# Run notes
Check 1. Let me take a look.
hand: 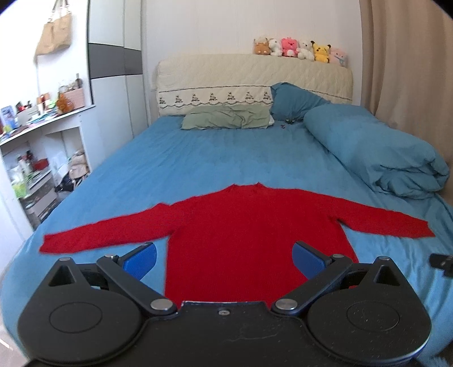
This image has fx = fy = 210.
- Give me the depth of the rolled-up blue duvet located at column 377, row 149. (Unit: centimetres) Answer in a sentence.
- The depth of the rolled-up blue duvet located at column 377, row 149 is 64 cm.
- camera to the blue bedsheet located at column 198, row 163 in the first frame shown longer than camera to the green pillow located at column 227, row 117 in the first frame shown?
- no
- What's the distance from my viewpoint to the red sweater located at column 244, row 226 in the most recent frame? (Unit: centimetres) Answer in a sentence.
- Measured from the camera, the red sweater located at column 244, row 226 in the most recent frame is 53 cm away.
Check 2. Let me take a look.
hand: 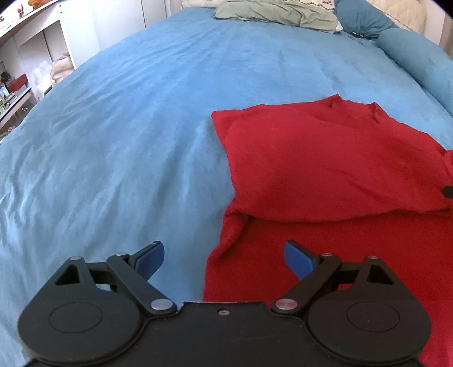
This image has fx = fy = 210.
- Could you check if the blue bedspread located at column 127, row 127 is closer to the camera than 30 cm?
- yes
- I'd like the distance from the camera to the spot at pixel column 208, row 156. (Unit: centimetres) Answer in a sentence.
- The camera is separated from the spot at pixel column 208, row 156 by 22 cm.
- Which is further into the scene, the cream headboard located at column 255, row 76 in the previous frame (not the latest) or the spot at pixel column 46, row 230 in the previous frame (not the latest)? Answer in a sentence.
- Comparing how far the cream headboard located at column 255, row 76 in the previous frame (not the latest) and the spot at pixel column 46, row 230 in the previous frame (not the latest) are from the camera, the farther is the cream headboard located at column 255, row 76 in the previous frame (not the latest).
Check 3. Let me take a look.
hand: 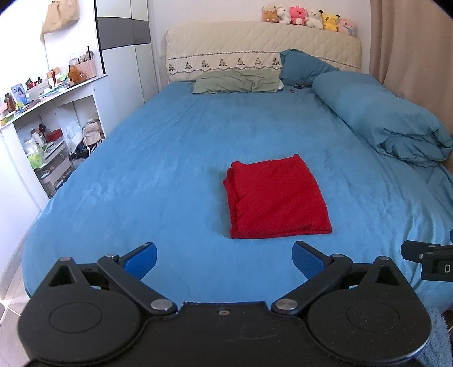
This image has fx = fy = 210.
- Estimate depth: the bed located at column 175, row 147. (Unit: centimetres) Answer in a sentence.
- The z-distance from the camera to the bed located at column 175, row 147 is 74 cm.
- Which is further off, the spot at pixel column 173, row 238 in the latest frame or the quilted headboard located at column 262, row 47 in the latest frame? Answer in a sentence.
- Between the spot at pixel column 173, row 238 in the latest frame and the quilted headboard located at column 262, row 47 in the latest frame, the greater distance from the camera belongs to the quilted headboard located at column 262, row 47 in the latest frame.
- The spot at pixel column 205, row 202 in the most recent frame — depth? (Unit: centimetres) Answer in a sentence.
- The z-distance from the camera to the spot at pixel column 205, row 202 in the most recent frame is 51 cm.
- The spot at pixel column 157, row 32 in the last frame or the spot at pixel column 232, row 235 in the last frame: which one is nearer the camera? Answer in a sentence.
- The spot at pixel column 157, row 32 in the last frame and the spot at pixel column 232, row 235 in the last frame differ in depth, and the closer of them is the spot at pixel column 232, row 235 in the last frame.
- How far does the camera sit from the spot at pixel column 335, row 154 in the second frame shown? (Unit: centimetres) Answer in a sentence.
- In camera coordinates, the spot at pixel column 335, row 154 in the second frame shown has a depth of 21 cm.
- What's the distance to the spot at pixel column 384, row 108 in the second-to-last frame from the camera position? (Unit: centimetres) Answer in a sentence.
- The scene depth at the spot at pixel column 384, row 108 in the second-to-last frame is 30 cm.
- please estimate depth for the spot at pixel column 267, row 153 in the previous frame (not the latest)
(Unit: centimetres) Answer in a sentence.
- The range from the camera to the spot at pixel column 267, row 153 in the previous frame (not the latest) is 20 cm.
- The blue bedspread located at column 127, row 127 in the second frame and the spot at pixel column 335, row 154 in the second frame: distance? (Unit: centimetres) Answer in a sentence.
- The straight-line distance between the blue bedspread located at column 127, row 127 in the second frame and the spot at pixel column 335, row 154 in the second frame is 26 cm.
